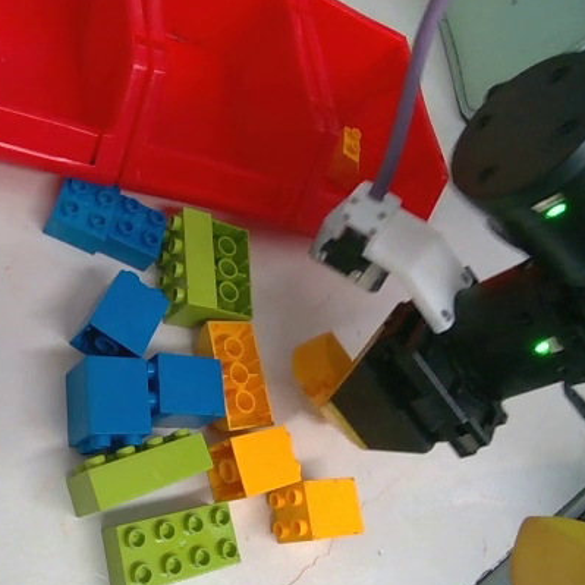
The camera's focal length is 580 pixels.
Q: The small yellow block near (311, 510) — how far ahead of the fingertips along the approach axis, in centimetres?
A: Estimated 17.0 centimetres.
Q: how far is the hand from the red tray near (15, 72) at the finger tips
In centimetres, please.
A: About 34.1 centimetres.
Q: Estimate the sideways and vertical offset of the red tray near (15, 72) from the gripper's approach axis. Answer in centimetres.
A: The alignment correction needed for the red tray near (15, 72) in the gripper's own frame is 12.3 centimetres to the left and 6.5 centimetres up.
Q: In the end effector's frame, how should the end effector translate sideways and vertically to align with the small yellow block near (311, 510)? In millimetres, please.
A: Aligning the claw with the small yellow block near (311, 510) in the tool frame takes 50 millimetres to the right and 148 millimetres down.
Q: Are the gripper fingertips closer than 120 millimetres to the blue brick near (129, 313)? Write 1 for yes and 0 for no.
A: 0
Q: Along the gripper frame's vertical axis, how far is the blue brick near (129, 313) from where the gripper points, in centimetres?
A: The TCP, moving up or down in the end effector's frame to center on the blue brick near (129, 313), needs to go 4.5 centimetres down.
